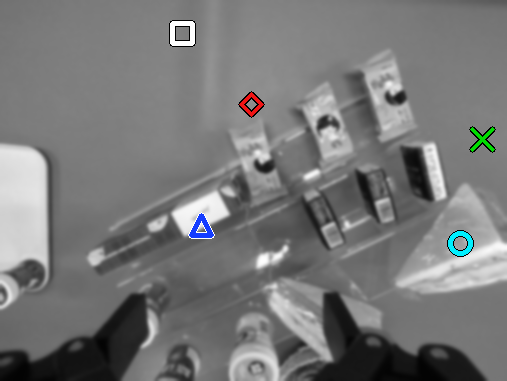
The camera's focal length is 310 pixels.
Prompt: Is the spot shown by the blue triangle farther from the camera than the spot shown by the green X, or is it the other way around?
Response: I'd go with the spot shown by the green X.

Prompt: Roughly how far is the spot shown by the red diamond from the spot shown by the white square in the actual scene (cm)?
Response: Approximately 16.0 centimeters.

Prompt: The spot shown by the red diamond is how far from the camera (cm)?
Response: Depth: 50.9 centimeters.

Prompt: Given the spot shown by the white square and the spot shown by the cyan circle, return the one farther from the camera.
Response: The spot shown by the white square is the more distant one.

